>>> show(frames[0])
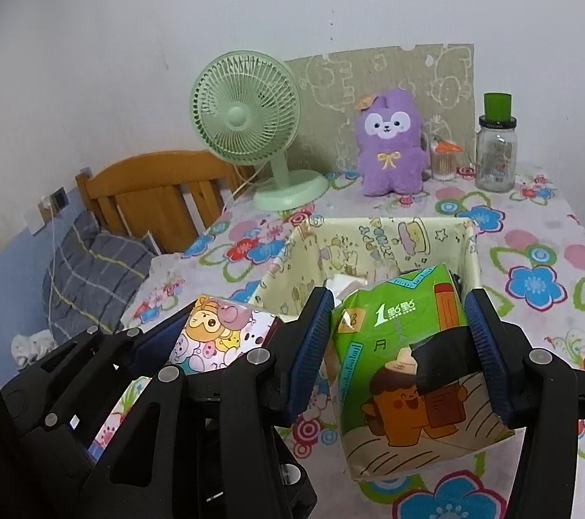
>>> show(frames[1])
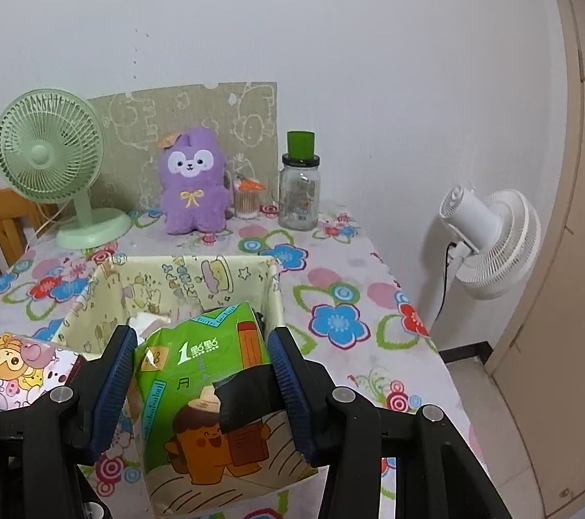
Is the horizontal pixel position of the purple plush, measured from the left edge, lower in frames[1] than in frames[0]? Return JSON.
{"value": "yes"}

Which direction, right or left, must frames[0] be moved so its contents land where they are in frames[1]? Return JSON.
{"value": "left"}

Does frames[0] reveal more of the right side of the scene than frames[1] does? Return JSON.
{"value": "no"}

